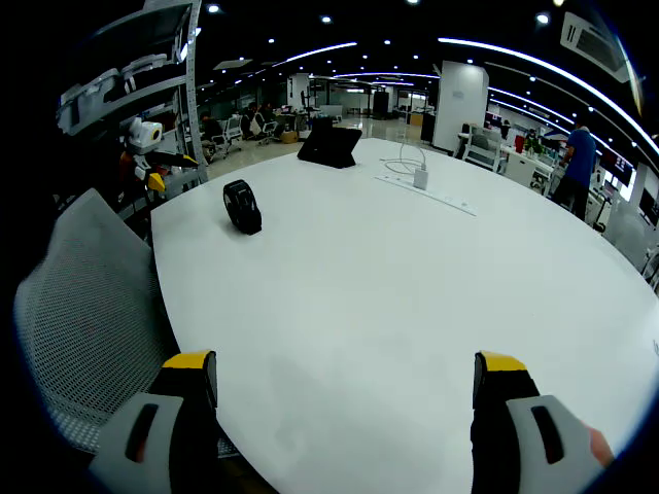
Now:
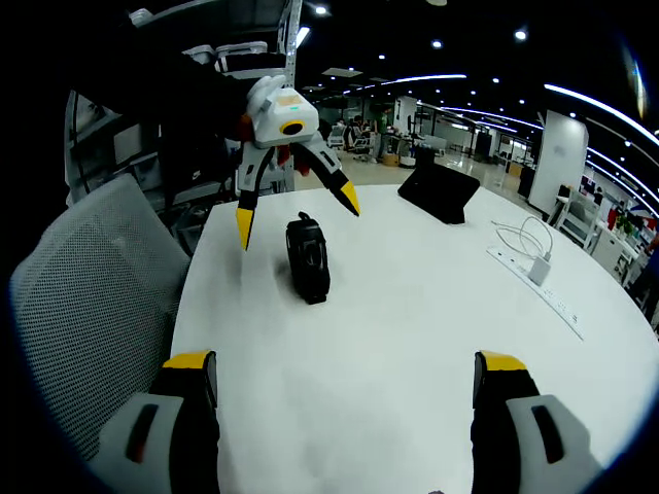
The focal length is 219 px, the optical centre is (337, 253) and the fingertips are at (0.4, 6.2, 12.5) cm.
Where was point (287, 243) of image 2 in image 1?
[225, 201]
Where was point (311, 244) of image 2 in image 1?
[243, 191]
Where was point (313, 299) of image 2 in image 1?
[251, 230]
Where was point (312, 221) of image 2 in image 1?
[240, 180]
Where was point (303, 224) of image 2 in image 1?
[234, 183]
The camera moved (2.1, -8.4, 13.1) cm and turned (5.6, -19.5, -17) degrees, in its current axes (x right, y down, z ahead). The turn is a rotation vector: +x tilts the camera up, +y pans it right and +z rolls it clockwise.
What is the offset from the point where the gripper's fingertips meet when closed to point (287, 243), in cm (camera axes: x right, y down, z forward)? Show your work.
Same point in image 1: (225, 201)
Lens distortion: too large to triangulate
Depth by eye ~ 28.9 cm
Right of the camera = (x - centre x) * depth / focal length = (287 - 337) * 28.9 / 219 = -6.6 cm
Down from the camera = (y - centre y) * depth / focal length = (243 - 253) * 28.9 / 219 = -1.3 cm
Offset = (right, down, depth) - fingertips = (-6.6, -1.3, 28.9) - (0.4, 6.2, 12.5) = (-7.0, -7.5, 16.4) cm
Between the fingers? no
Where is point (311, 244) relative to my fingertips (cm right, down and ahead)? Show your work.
Same point in image 1: (243, 191)
Lens distortion: too large to triangulate
Depth by eye ~ 25.7 cm
Right of the camera = (x - centre x) * depth / focal length = (311 - 337) * 25.7 / 219 = -3.1 cm
Down from the camera = (y - centre y) * depth / focal length = (244 - 253) * 25.7 / 219 = -1.1 cm
Offset = (right, down, depth) - fingertips = (-3.1, -1.1, 25.7) - (0.4, 6.2, 12.5) = (-3.5, -7.3, 13.2) cm
Between the fingers? no
